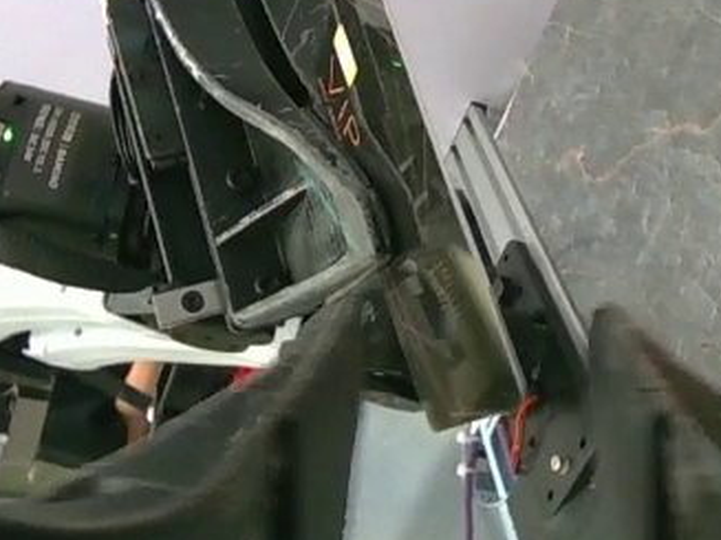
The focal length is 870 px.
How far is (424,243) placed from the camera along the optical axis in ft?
0.54

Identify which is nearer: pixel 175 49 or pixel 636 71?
pixel 175 49

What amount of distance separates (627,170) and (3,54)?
499mm

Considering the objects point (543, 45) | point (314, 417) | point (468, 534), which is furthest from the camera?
point (543, 45)

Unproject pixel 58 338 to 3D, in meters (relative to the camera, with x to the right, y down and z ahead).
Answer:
(-0.186, 0.041, 0.574)

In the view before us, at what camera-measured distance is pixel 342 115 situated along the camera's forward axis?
0.636 feet

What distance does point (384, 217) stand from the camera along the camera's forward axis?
0.574 feet

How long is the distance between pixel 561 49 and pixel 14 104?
414mm

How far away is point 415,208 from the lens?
168 millimetres

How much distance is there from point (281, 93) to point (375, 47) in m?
0.04

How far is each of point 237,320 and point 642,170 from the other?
0.32 meters

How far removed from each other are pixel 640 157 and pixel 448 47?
0.31 metres

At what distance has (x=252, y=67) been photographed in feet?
0.74

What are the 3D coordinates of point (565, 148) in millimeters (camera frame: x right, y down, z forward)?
(140, -83, 572)

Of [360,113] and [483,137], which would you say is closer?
[360,113]

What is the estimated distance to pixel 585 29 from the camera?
1.925 ft

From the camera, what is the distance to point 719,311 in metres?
0.38

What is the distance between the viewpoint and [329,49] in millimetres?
226

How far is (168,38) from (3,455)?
30.01 inches

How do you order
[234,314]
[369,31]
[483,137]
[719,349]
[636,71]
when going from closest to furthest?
[369,31]
[234,314]
[719,349]
[636,71]
[483,137]

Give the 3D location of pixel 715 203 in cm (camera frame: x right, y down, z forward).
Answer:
(17.4, -3.2, 40.3)

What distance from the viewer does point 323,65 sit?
0.738 ft
